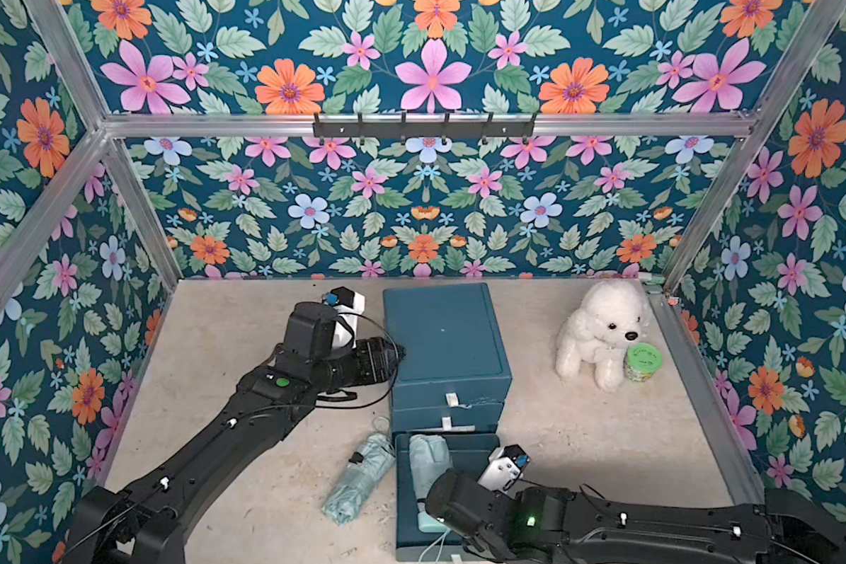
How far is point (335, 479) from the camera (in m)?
0.907
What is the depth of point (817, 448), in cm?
84.8
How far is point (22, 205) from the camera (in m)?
0.784
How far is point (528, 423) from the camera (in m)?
0.987
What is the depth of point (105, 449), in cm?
99.7
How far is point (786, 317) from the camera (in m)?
0.910
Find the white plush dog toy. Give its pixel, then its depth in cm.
(613, 315), 92.5 cm
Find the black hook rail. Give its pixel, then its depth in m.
(446, 130), 0.936 m
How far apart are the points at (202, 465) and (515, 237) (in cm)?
88.4
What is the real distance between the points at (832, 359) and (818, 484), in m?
0.206
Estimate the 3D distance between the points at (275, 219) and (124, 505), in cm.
78.3
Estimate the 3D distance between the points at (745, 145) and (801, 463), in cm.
57.8
